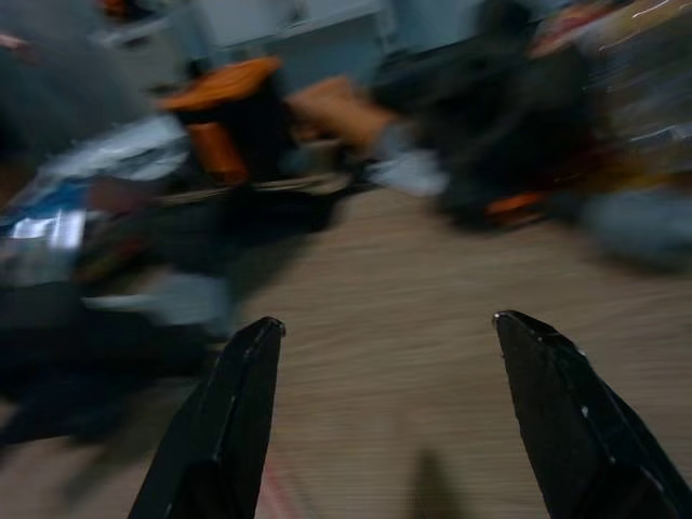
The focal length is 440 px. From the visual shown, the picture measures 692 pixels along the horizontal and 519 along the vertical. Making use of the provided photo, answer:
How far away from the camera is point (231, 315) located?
250mm

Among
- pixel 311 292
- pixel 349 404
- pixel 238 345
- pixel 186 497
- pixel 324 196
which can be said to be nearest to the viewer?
pixel 186 497

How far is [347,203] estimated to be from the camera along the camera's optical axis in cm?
30.1

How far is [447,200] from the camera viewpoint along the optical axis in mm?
250

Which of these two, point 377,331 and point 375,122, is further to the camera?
point 375,122

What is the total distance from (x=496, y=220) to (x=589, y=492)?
18.1 centimetres

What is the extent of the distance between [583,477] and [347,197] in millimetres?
253

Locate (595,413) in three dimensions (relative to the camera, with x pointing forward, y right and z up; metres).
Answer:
(0.069, 0.039, -0.024)

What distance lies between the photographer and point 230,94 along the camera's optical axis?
26.7 cm

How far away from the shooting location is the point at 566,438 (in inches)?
2.91

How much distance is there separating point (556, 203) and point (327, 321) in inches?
5.06

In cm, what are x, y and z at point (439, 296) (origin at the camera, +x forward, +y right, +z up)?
(21.4, 4.3, -1.8)

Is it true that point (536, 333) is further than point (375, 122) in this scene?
No

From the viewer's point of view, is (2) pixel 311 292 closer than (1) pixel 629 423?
No

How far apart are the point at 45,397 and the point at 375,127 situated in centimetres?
25.9

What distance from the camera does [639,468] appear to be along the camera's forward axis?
61 millimetres

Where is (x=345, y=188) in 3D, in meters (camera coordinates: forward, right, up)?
(0.300, -0.004, 0.048)

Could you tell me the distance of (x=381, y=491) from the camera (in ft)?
0.504

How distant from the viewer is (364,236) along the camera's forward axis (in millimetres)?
266

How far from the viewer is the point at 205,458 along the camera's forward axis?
6.4cm

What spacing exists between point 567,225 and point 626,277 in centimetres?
4.4

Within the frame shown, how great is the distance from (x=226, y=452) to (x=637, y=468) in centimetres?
5.9

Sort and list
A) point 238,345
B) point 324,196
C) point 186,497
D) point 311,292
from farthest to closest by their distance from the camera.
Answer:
point 324,196, point 311,292, point 238,345, point 186,497
